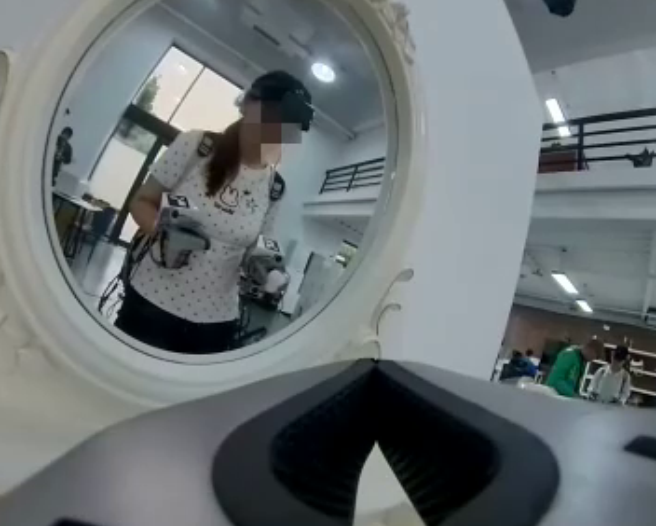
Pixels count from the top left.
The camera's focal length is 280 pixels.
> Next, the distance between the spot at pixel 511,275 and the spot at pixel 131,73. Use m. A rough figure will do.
0.99 m
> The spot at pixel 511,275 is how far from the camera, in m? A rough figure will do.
0.77 m
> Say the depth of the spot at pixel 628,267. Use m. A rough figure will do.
2.66 m
